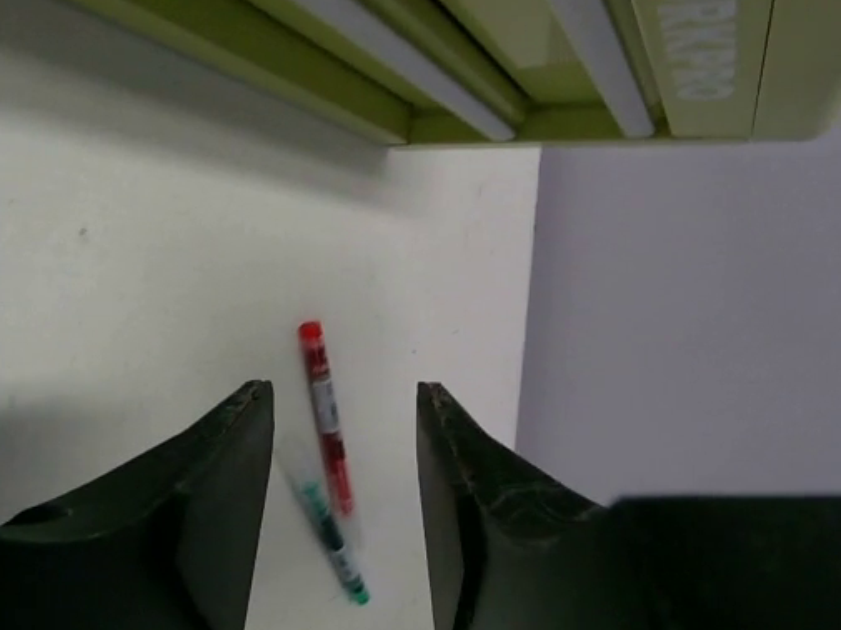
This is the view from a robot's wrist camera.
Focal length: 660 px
Q1. Closer to the jaws, the green pen seen at (332, 540) or is it the red pen seen at (325, 417)? Answer in a sentence.
A1. Closer one's the red pen.

